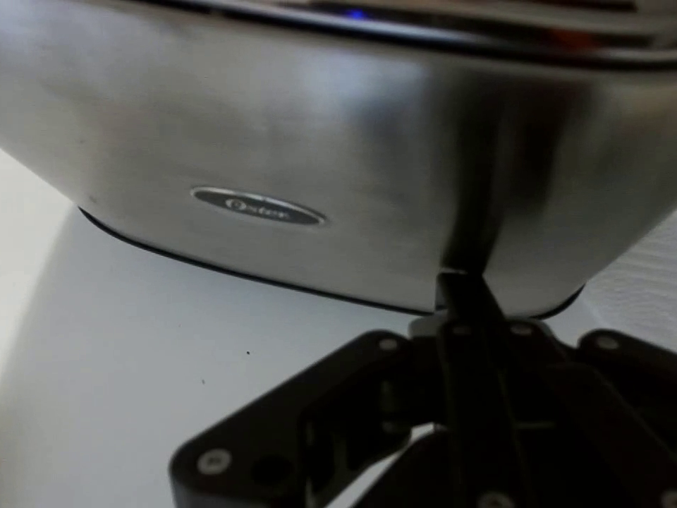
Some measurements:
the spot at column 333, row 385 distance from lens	10.6 centimetres
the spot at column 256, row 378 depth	26.3 centimetres
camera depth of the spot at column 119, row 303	27.8 centimetres
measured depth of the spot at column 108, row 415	26.9 centimetres
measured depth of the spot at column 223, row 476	8.4 centimetres
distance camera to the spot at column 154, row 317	27.5 centimetres
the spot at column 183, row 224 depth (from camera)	19.5 centimetres
